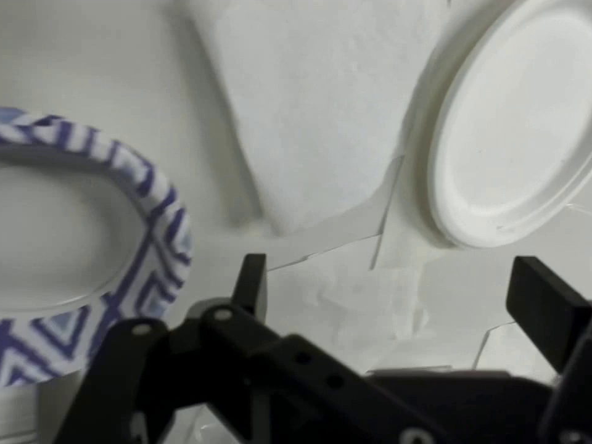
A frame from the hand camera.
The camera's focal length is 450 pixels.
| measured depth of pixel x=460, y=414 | 8 centimeters |
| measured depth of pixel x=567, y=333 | 13 centimeters |
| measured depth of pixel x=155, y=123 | 24 centimeters |
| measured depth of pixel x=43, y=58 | 20 centimeters |
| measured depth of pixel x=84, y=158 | 21 centimeters |
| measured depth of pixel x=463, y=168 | 36 centimeters |
